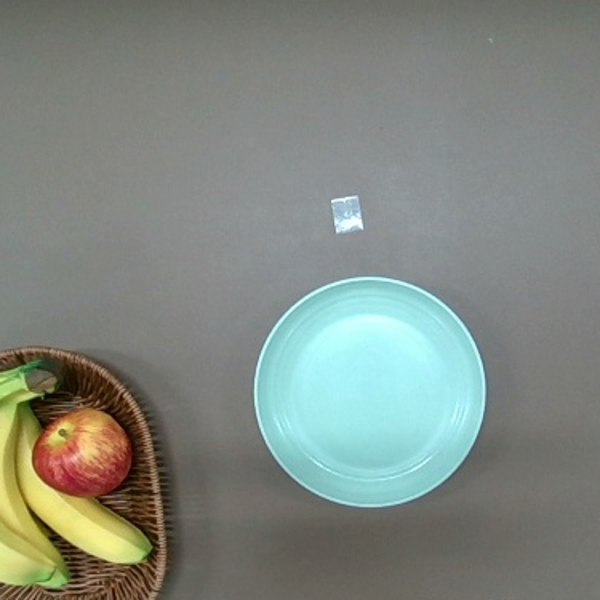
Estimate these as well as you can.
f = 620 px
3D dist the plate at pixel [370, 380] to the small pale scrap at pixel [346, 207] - 15.2 centimetres.
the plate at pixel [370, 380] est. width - 19.7 centimetres.
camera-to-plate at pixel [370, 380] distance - 54.7 centimetres.
